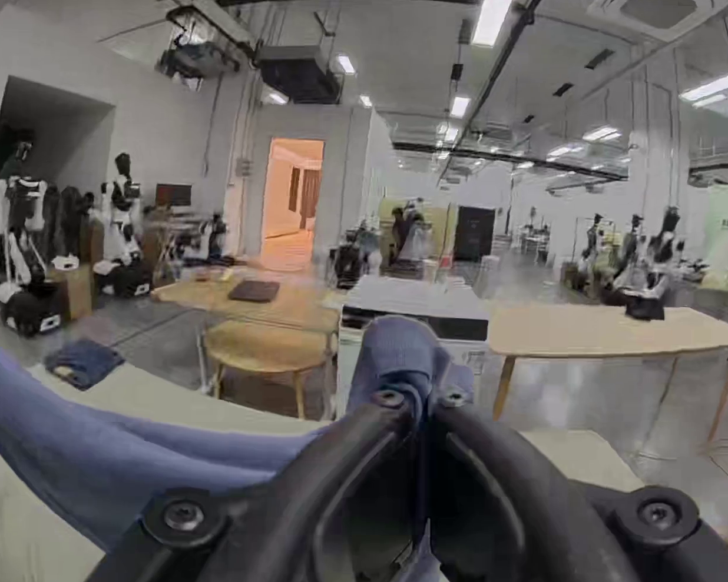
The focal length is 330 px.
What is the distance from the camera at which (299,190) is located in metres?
6.527

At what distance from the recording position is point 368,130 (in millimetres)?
5750

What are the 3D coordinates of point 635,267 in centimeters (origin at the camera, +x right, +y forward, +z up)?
(397.2, 382.6, 19.1)

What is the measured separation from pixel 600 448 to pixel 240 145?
21.514 ft

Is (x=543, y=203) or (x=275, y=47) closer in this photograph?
(x=275, y=47)

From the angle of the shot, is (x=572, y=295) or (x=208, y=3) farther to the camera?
(x=572, y=295)

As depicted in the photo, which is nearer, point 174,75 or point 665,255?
point 665,255

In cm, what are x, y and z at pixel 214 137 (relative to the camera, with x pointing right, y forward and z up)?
(-287.6, 540.2, 267.9)

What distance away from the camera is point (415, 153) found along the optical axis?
7.395 metres

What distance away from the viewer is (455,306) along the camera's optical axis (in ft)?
4.373

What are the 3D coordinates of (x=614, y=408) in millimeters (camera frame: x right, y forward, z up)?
(1723, 1865, -936)

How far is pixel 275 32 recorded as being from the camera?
4.931m

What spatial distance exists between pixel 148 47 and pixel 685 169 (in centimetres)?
990.5

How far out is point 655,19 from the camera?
140.7cm

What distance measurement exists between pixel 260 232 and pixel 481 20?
532.7 cm

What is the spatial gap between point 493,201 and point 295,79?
4.999 metres

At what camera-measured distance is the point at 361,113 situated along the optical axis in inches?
223.39

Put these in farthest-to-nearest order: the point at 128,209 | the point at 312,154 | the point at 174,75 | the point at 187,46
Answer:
the point at 312,154 > the point at 174,75 > the point at 187,46 > the point at 128,209

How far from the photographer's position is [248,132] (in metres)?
5.731

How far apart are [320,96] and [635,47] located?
6389 millimetres

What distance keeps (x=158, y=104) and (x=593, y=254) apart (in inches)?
317.25

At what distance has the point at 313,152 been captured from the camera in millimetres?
6293

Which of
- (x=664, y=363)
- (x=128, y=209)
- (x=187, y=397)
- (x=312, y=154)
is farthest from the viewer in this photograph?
(x=312, y=154)
